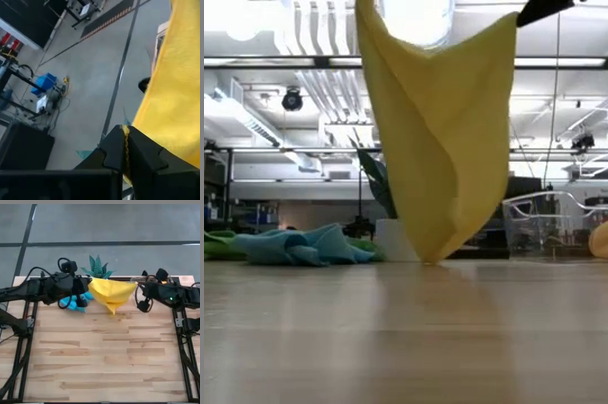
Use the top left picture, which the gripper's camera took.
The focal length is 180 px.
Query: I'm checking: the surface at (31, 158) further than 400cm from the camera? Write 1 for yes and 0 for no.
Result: 0
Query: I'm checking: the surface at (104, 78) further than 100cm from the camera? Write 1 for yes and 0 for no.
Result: 1
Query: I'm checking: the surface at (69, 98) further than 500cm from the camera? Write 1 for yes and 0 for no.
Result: 0
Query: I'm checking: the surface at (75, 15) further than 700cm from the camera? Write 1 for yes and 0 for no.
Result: 0
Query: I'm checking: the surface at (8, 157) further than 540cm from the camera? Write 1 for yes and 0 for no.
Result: 0
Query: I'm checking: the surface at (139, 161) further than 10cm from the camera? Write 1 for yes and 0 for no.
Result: 0
